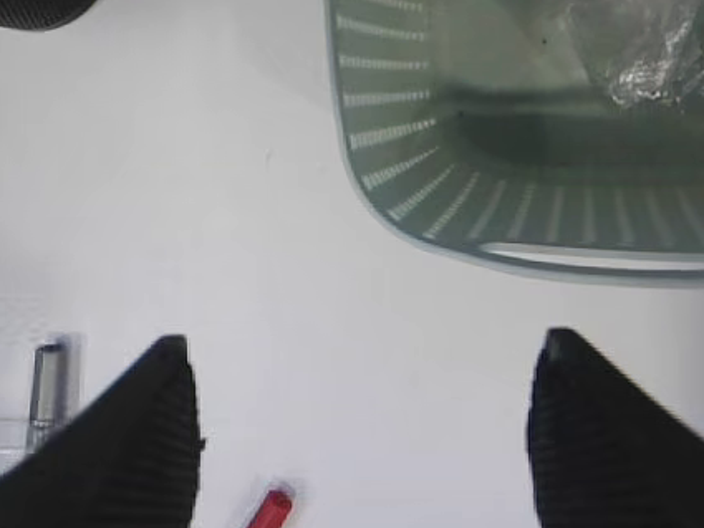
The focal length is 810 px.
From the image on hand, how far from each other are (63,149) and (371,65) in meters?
0.169

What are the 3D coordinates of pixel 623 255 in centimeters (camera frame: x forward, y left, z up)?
(21.7, -7.2, 0.2)

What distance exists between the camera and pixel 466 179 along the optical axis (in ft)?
0.929

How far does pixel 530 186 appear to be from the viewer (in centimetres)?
28.6

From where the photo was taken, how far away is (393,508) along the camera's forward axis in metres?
0.338

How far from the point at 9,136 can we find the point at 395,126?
0.192 metres

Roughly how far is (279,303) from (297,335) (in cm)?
1.5

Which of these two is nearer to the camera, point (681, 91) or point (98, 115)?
point (681, 91)

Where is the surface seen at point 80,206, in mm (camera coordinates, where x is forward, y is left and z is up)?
(353, 117, 25)

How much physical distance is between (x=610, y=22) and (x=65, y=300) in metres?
0.253

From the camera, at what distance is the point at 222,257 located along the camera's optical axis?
0.340 meters

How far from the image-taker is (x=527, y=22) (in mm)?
290

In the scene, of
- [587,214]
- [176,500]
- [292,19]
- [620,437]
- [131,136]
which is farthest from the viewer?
[131,136]

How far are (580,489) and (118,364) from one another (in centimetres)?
29.2

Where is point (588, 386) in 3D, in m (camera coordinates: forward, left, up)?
(0.099, -0.028, -0.015)

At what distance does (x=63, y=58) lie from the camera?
13.53 inches

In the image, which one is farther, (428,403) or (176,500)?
(428,403)

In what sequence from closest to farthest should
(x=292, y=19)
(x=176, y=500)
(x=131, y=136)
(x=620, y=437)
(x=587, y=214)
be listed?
(x=620, y=437), (x=176, y=500), (x=587, y=214), (x=292, y=19), (x=131, y=136)

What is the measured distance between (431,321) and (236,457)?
0.104m

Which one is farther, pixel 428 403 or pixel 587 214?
pixel 428 403

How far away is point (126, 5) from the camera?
332 mm

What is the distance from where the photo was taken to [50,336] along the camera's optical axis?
14.47 inches

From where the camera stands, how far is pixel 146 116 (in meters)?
0.338
